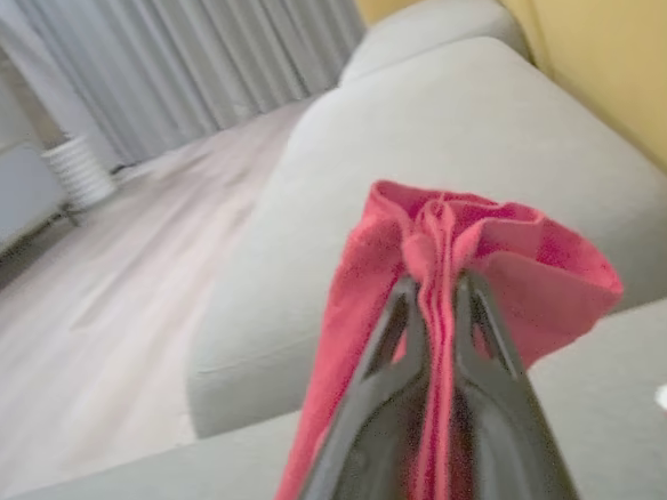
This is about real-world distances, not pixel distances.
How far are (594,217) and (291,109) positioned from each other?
3134 mm

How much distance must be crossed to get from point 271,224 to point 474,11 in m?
1.288

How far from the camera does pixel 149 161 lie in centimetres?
402.8

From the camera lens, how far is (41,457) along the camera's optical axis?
1.287 m

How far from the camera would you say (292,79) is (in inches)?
142.93

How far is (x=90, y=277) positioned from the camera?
2.254 m

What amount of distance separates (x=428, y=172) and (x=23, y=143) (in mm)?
2781

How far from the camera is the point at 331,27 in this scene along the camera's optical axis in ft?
11.286

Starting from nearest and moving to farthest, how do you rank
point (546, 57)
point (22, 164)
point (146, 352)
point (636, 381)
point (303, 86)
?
1. point (636, 381)
2. point (546, 57)
3. point (146, 352)
4. point (22, 164)
5. point (303, 86)

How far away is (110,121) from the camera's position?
3.972 m

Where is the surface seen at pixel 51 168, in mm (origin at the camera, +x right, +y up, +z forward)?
(-1433, 424, 3187)

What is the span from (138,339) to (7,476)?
41.5 cm

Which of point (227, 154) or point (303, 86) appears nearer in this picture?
point (227, 154)

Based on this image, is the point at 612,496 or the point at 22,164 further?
the point at 22,164

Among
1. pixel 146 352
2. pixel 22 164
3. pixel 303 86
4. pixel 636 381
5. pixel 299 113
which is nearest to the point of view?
pixel 636 381

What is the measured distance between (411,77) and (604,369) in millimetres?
961

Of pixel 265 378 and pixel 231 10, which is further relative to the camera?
pixel 231 10

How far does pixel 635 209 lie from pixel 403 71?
0.854 m

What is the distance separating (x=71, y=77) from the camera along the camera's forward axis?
12.711 ft

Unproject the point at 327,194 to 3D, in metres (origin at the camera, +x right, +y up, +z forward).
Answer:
(-0.007, 0.074, 0.768)

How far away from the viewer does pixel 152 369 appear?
1.397 metres

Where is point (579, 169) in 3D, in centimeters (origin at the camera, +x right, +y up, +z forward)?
(25.4, 8.4, 55.2)

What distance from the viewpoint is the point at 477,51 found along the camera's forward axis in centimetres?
117.0
